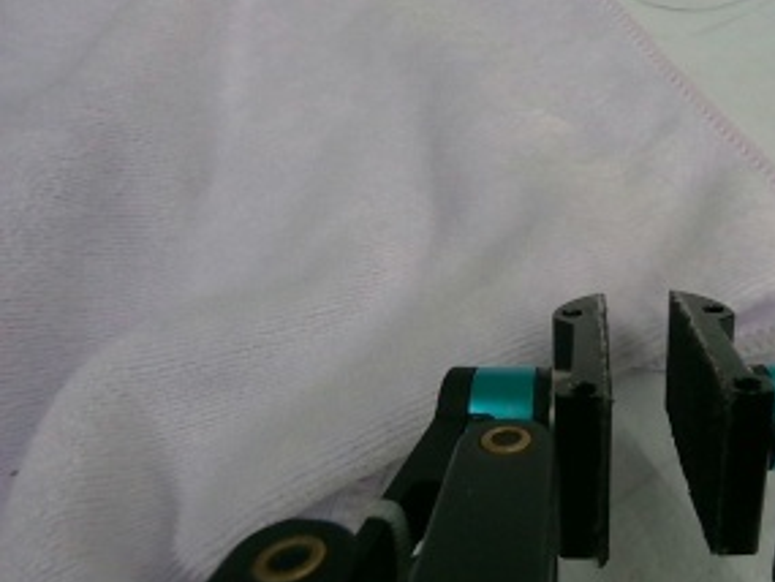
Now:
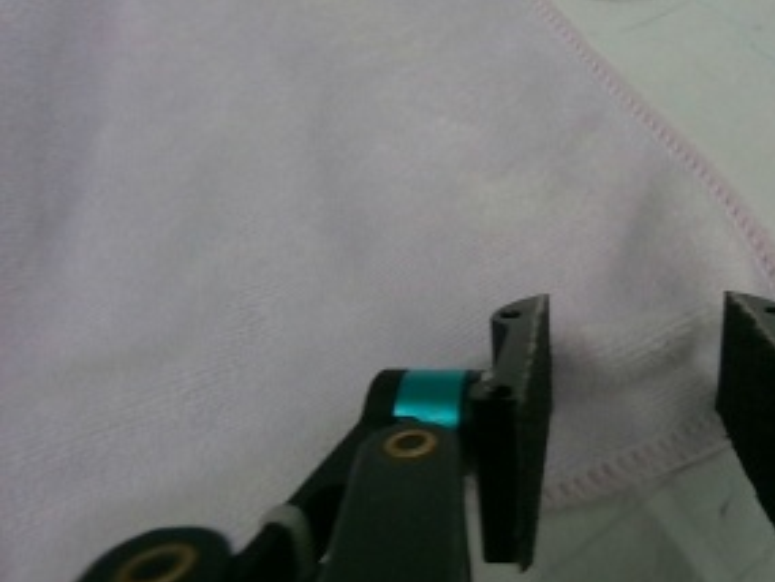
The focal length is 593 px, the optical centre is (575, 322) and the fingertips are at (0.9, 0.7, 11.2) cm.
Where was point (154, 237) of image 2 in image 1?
[289, 200]
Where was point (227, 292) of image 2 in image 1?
[355, 245]
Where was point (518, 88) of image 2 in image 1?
[603, 91]
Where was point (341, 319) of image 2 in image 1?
[448, 275]
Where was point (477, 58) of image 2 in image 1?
[568, 64]
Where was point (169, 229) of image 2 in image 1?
[302, 194]
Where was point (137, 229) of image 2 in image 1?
[273, 193]
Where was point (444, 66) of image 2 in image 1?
[540, 69]
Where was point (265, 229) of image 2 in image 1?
[386, 197]
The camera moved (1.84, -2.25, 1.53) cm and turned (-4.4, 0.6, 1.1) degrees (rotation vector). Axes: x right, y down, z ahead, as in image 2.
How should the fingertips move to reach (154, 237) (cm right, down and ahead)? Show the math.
Match in image 1: (289, 200)
Lens distortion: small
With the camera's turn undone = (289, 200) rotated by (4.4, -0.6, -1.1) degrees = (273, 157)
Disparity in x = 273 - 154 = 119 px
Pixels from centre = 273 - 575 = -302 px
Depth = (focal length * move right - pixels from centre * move ahead) / disparity = (593 * 1.84 - (-302) * 1.53) / 119 = (1091.12 - (-462.06)) / 119 = 1553.18 / 119 = 13.1 cm
Right of the camera = (x - centre x) * depth / focal length = (154 - 575) * 13.1 / 593 = -9.3 cm
Down from the camera = (y - centre y) * depth / focal length = (237 - 322) * 13.1 / 593 = -1.9 cm
From the fingertips = (right, down, depth) - fingertips = (-9.3, -1.9, 13.1) - (0.9, 0.7, 11.2) = (-10.2, -2.6, 1.9) cm
If I closed now, would that point be between the fingertips? no
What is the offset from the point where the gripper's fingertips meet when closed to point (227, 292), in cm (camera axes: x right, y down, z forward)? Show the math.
Match in image 1: (355, 245)
Lens distortion: small
With the camera's turn undone = (355, 245) rotated by (4.4, -0.6, -1.1) degrees = (343, 202)
Disparity in x = 343 - 227 = 116 px
Pixels from centre = 343 - 575 = -232 px
Depth = (focal length * move right - pixels from centre * move ahead) / disparity = (593 * 1.84 - (-232) * 1.53) / 116 = (1091.12 - (-354.96)) / 116 = 1446.08 / 116 = 12.5 cm
Right of the camera = (x - centre x) * depth / focal length = (227 - 575) * 12.5 / 593 = -7.3 cm
Down from the camera = (y - centre y) * depth / focal length = (292 - 322) * 12.5 / 593 = -0.6 cm
From the fingertips = (right, down, depth) - fingertips = (-7.3, -0.6, 12.5) - (0.9, 0.7, 11.2) = (-8.2, -1.3, 1.3) cm
If I closed now, would that point be between the fingertips? no
